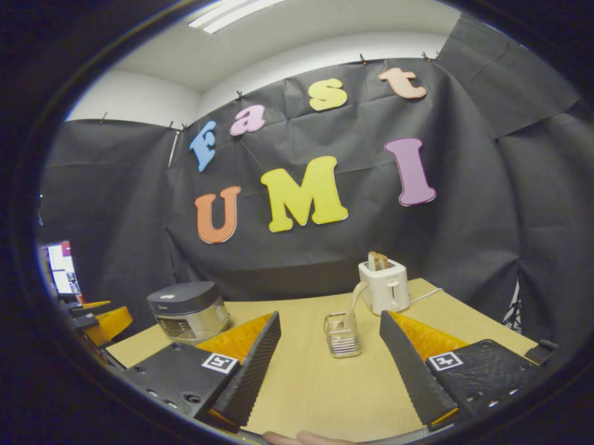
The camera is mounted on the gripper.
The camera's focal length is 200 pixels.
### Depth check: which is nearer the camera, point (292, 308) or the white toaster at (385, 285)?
white toaster at (385, 285)

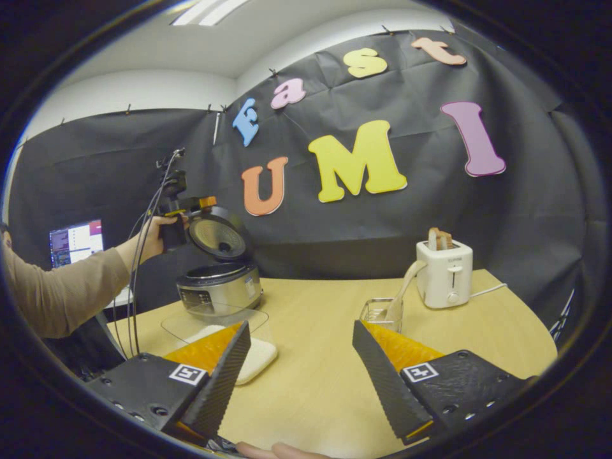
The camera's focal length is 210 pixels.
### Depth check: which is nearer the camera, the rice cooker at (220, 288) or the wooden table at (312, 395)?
wooden table

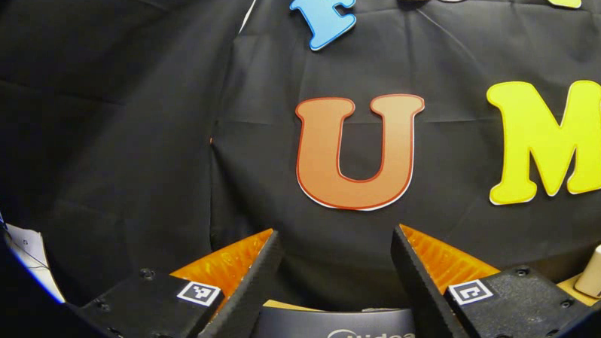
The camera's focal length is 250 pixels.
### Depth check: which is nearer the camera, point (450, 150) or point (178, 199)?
point (450, 150)

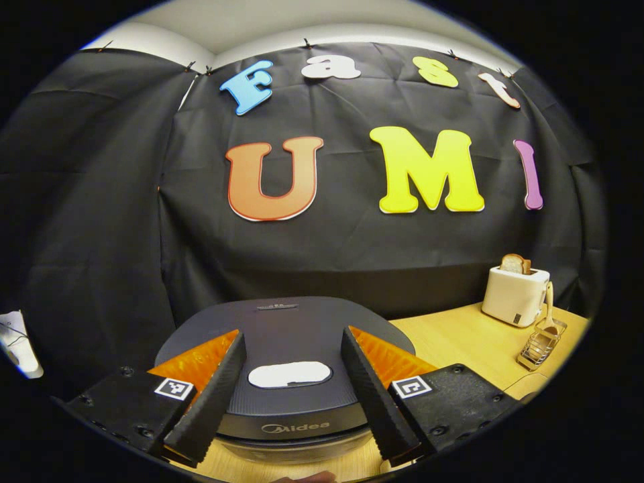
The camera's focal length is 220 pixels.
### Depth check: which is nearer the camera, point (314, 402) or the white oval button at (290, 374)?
point (314, 402)

